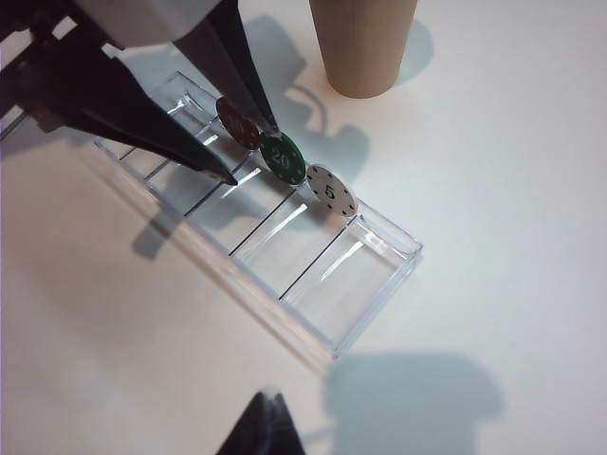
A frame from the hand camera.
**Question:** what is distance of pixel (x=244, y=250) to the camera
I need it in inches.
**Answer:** Its depth is about 10.4 inches.

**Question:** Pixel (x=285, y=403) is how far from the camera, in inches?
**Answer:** That's 8.9 inches.

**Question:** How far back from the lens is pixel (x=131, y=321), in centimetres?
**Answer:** Roughly 25.4 centimetres from the viewpoint.

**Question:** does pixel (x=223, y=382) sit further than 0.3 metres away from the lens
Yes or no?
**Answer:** No

